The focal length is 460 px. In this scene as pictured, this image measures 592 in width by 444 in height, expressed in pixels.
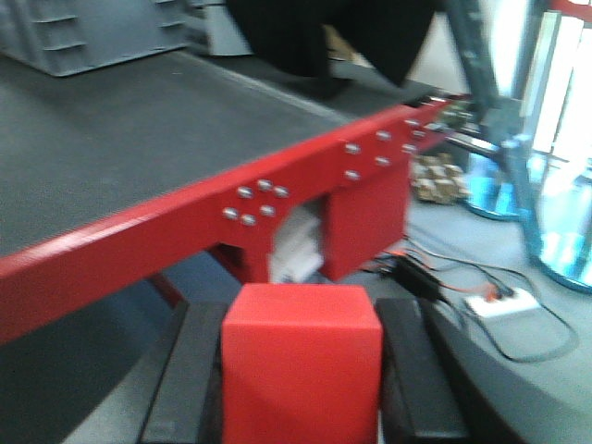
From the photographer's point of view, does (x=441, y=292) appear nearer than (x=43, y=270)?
No

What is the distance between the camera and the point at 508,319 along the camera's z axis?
1.49 metres

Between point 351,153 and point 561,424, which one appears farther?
point 351,153

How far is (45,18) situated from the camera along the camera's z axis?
1.09 m

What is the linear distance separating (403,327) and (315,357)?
0.02 meters

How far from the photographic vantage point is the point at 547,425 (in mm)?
65

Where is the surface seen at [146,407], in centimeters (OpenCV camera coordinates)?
(-2.5, 3.4, 7.7)

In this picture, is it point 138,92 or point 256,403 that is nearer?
point 256,403

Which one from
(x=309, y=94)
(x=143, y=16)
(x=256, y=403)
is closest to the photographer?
(x=256, y=403)

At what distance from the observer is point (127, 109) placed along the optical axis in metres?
1.00

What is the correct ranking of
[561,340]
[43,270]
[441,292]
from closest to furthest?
[43,270]
[561,340]
[441,292]

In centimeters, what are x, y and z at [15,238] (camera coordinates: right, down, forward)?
(-36.1, 4.5, 59.5)

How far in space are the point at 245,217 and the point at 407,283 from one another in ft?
3.30

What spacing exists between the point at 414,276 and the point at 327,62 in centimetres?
92.7

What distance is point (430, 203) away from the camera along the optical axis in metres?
2.15

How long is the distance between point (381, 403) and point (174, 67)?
4.262 feet

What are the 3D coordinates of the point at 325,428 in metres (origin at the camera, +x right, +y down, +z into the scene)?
(0.007, 0.049, 0.099)

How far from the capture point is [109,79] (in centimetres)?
119.8

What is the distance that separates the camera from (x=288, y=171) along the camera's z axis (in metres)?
0.78

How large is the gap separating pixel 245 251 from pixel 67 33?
765 millimetres

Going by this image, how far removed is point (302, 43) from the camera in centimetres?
101.2

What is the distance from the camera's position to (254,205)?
0.76m

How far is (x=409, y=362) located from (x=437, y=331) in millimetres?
10
